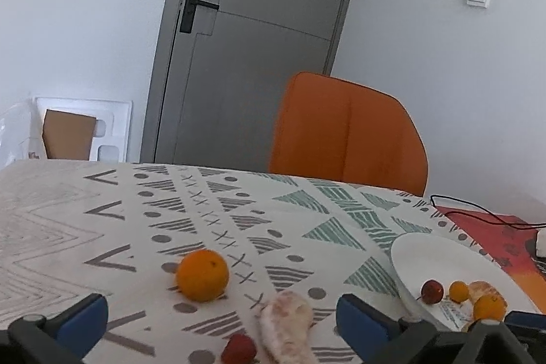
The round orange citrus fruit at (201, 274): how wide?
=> My estimate is 4.2 cm.
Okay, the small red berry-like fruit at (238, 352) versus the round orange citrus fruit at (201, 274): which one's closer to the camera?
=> The small red berry-like fruit, it seems.
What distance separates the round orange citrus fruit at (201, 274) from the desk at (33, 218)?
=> That's roughly 18.7 cm.
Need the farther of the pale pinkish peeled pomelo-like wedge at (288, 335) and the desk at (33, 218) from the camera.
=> Probably the desk.
